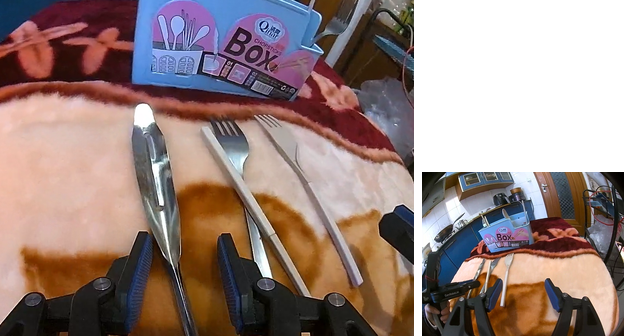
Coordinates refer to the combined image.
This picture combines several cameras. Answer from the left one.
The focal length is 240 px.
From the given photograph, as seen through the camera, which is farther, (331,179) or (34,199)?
(331,179)

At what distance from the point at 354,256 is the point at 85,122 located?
226 mm

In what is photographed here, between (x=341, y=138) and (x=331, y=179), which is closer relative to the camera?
(x=331, y=179)

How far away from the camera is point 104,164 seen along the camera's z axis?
13.8cm

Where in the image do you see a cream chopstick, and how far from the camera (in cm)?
(240,180), 15.1 cm

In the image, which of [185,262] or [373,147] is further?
[373,147]

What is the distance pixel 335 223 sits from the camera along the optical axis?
0.508 ft

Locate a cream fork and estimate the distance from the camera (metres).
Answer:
[303,180], 0.177 metres

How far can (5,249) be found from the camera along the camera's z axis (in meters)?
0.09

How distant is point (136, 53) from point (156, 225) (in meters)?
0.15

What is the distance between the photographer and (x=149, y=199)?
4.93 inches

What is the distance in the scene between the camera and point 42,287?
0.09 m

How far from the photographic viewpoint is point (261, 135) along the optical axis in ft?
0.64

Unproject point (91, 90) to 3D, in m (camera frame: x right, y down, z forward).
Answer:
(-0.096, -0.067, 0.176)

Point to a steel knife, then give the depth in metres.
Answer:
(154, 176), 0.131 metres

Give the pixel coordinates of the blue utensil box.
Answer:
(223, 35)

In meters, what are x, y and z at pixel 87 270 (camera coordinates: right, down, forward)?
(-0.060, 0.052, 0.101)

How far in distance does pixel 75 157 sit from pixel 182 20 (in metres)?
0.13

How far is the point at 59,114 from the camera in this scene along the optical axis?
0.497 feet

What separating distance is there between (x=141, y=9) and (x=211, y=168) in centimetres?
13.7

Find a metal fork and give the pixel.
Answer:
(236,146)

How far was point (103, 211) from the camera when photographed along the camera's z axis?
121mm
